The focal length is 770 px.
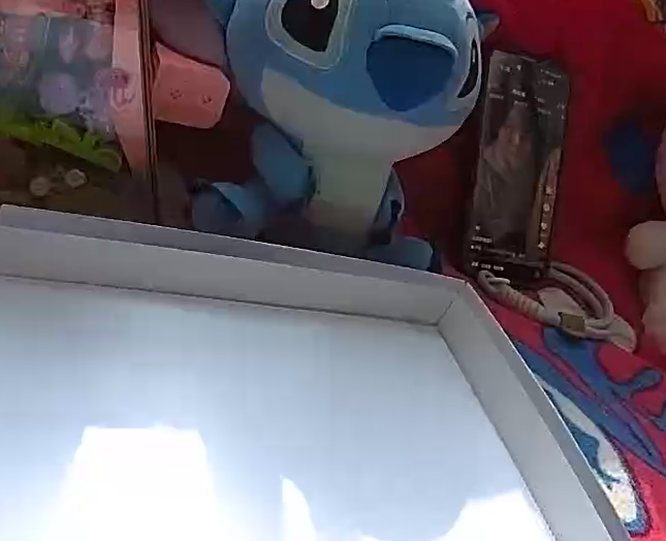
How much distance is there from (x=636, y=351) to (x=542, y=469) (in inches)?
9.18

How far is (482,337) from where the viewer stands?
41.1 cm

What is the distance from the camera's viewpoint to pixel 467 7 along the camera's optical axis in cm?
39.8

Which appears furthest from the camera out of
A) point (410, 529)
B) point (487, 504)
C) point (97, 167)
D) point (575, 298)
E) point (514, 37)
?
point (575, 298)

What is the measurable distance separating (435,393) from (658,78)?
0.36 meters

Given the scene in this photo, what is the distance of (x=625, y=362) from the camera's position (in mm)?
515

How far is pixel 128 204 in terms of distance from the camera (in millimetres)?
378

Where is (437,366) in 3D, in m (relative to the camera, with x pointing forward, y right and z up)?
(0.408, 0.056, -0.050)

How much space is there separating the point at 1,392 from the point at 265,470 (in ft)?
0.35

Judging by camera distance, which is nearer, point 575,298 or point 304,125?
point 304,125

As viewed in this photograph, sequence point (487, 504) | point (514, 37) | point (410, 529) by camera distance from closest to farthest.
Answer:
point (410, 529) → point (487, 504) → point (514, 37)

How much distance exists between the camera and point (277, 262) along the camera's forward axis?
0.37 metres

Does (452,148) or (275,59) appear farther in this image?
(452,148)

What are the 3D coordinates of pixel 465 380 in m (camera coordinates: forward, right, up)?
(0.408, 0.072, -0.057)

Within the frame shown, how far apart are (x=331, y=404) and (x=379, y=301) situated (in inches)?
3.37

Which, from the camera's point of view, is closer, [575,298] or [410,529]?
[410,529]

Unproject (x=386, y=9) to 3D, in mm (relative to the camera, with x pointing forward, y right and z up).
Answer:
(361, 28, 127)

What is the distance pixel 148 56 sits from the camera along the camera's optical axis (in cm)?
34.0

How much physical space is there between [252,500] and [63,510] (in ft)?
0.24

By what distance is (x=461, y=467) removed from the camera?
350 mm

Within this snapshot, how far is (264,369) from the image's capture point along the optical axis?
34.4 centimetres

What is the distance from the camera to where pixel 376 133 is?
0.40 metres

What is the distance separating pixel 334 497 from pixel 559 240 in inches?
14.16
